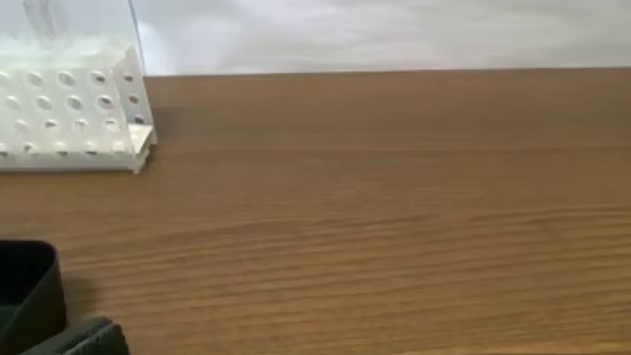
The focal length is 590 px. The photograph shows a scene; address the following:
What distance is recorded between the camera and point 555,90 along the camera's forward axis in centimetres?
56.3

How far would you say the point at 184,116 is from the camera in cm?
56.6

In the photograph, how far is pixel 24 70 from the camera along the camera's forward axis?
17.83 inches

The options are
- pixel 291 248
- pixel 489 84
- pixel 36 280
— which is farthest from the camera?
pixel 489 84

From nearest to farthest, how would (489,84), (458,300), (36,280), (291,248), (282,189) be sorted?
(458,300)
(36,280)
(291,248)
(282,189)
(489,84)

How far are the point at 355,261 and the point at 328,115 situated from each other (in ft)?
0.684

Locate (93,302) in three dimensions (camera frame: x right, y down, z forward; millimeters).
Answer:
(-127, 73, 366)

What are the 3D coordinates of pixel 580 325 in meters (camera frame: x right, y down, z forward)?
(0.149, 0.084, 0.309)

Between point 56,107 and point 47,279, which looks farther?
point 56,107

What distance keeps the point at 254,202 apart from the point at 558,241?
0.218 m

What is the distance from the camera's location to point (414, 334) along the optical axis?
318 mm

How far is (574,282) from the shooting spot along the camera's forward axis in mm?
337

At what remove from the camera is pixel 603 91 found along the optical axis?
1.812 feet

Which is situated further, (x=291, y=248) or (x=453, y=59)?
(x=453, y=59)

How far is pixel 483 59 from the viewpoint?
2.006ft

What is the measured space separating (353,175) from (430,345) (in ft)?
0.582

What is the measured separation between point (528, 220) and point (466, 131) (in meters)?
0.136

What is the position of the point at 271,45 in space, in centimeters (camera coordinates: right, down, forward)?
(-4.3, -13.7, 62.2)

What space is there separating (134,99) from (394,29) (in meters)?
0.269

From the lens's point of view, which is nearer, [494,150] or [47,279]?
[47,279]

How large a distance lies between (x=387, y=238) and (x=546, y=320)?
0.388 ft

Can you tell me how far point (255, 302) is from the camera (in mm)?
352

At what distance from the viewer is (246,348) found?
1.062 ft
